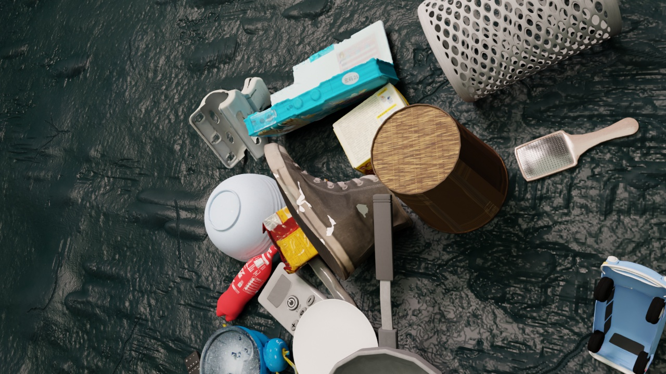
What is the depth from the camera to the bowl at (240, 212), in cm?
77.4
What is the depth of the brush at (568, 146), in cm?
57.2
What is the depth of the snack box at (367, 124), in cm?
68.3
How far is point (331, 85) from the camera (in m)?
0.696
